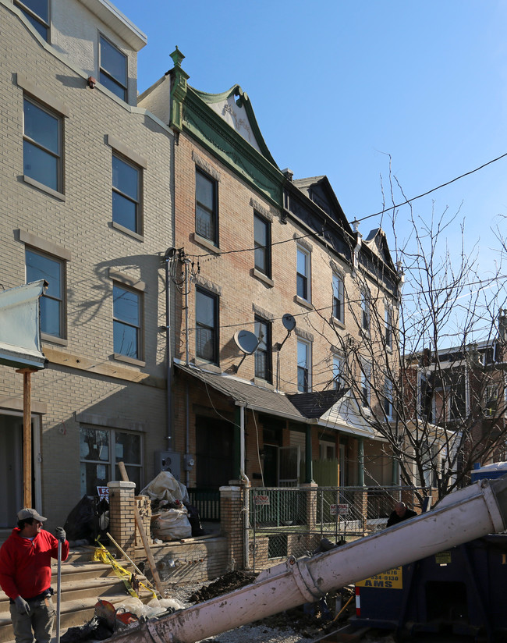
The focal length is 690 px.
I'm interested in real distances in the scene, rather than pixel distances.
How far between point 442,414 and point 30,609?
6864mm

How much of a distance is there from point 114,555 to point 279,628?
3.12m

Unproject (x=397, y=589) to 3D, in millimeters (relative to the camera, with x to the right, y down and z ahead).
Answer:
(1434, 2670, 6828)

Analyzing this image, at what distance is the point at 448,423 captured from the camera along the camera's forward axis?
42.1 ft

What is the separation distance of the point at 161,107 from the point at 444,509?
1422 cm

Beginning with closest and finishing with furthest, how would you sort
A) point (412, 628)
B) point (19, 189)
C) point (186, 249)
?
point (412, 628) < point (19, 189) < point (186, 249)

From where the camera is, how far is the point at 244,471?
55.5ft

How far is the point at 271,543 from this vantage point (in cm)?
1527

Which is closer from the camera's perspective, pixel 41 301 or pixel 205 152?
pixel 41 301

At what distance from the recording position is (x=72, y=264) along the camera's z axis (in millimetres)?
13391

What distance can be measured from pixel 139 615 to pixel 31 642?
2296 mm

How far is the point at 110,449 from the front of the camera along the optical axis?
1395 centimetres

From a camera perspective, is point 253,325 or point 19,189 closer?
point 19,189

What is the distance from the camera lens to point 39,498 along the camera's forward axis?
39.3 feet

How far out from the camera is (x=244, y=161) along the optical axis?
1984 centimetres

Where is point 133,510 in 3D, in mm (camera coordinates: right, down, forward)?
(-2041, 3224, 11680)

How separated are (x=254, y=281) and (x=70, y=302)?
291 inches

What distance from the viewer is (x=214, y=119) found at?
715 inches

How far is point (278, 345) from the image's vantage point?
2022 centimetres

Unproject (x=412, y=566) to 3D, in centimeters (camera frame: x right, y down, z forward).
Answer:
(154, 237, 663)

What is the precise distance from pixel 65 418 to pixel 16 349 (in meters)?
3.73

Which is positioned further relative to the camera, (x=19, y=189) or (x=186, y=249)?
(x=186, y=249)

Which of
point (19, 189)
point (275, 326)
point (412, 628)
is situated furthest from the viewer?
point (275, 326)
